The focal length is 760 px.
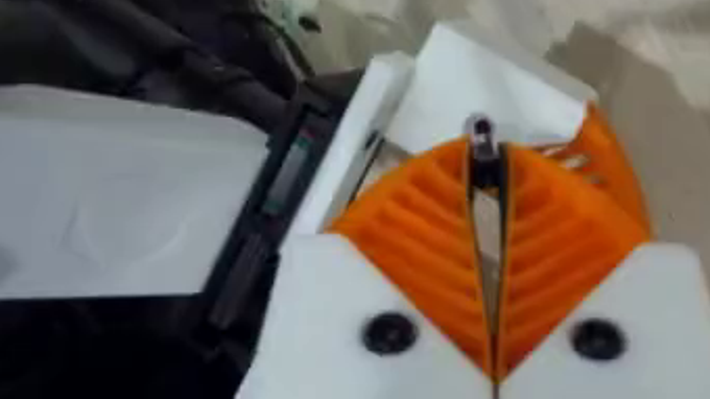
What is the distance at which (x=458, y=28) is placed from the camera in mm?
220

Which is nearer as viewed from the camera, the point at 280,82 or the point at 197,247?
the point at 197,247

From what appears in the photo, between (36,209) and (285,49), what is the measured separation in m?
0.252

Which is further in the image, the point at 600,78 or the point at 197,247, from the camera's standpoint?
the point at 600,78

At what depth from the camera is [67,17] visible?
284 mm

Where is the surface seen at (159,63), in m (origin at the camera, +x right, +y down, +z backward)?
(-0.069, -0.049, -0.286)

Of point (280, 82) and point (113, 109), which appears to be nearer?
point (113, 109)

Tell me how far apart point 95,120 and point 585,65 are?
24.7 cm

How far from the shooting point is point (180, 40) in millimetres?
298

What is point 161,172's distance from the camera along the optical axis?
241 mm

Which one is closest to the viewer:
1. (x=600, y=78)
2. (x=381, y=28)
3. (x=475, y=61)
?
(x=475, y=61)

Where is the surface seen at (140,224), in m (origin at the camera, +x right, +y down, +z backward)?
(-0.063, 0.007, -0.245)

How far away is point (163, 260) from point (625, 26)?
246 millimetres

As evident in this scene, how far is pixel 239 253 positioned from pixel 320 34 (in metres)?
0.215

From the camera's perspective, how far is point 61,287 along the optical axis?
24.2 cm

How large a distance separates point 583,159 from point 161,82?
15.2 centimetres

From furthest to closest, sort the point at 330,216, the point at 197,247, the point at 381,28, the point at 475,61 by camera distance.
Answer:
1. the point at 381,28
2. the point at 197,247
3. the point at 330,216
4. the point at 475,61

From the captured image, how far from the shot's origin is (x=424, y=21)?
413 millimetres

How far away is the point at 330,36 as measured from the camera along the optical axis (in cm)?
44.2

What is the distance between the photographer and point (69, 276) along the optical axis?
24.1 cm

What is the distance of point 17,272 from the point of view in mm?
232

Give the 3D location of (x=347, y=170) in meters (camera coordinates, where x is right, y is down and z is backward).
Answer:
(-0.002, -0.009, -0.226)

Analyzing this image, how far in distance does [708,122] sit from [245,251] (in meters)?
0.237
